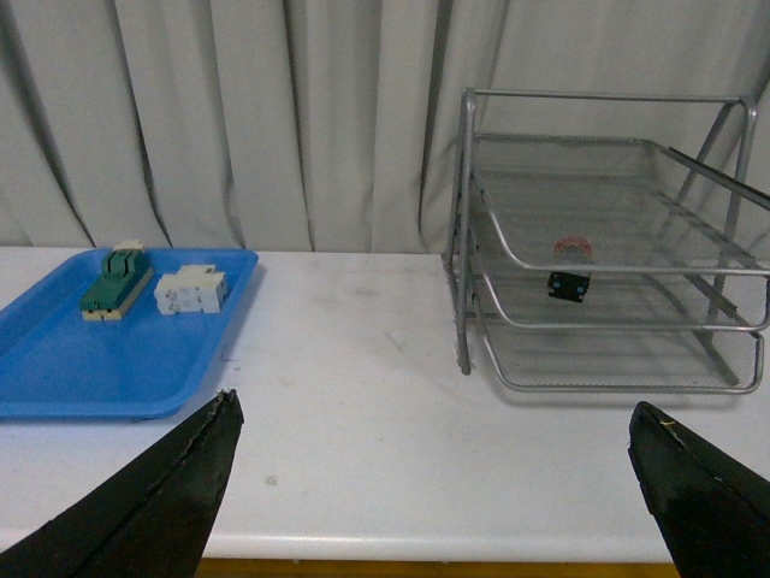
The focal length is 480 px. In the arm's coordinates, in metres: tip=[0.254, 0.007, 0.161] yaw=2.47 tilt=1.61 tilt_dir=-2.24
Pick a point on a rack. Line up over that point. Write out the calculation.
Rack: at (463, 230)
Where the gripper would land: below the image
Gap right in the image ≈ 0.078 m
Gap up in the image ≈ 0.398 m
Image right, in the arm's axes = (cos(yaw), sin(yaw)) = (cos(2.47), sin(2.47)) = (-0.783, 0.622)
Image up, in the arm's axes = (-sin(yaw), cos(yaw)) = (-0.622, -0.783)
Move = gap right · image right + gap up · image up = 0.078 · (-0.783, 0.622) + 0.398 · (-0.622, -0.783) = (-0.309, -0.263) m
New position = tip + move = (0.254, 0.007) + (-0.309, -0.263) = (-0.055, -0.256) m
Distance to move = √((-0.309)² + (-0.263)²) = 0.406 m
Lined up to begin with (within 0.02 m)? 0.406 ≥ 0.02, so no
